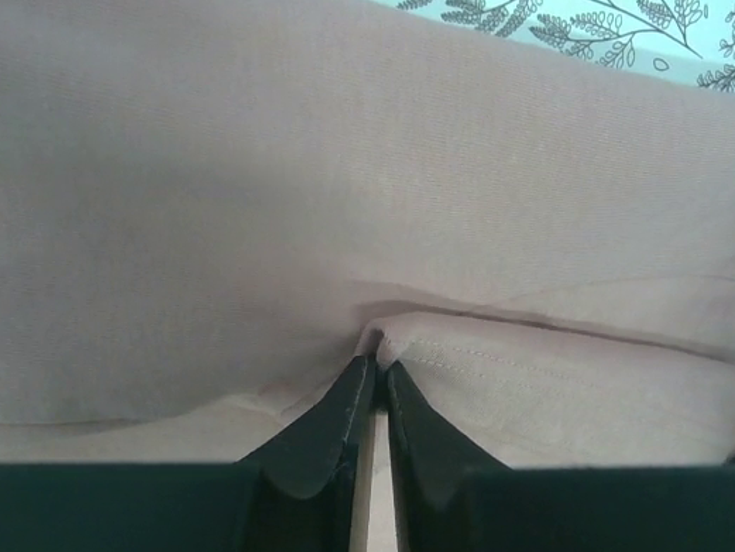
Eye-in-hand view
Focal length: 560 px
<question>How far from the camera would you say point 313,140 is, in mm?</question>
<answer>About 143mm from the camera.</answer>
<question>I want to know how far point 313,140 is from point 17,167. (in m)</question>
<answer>Looks like 0.067m.</answer>
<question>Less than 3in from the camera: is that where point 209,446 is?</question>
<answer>nope</answer>
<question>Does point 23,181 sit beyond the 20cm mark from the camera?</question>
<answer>nope</answer>
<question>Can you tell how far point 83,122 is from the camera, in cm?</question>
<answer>It's about 12.6cm away.</answer>
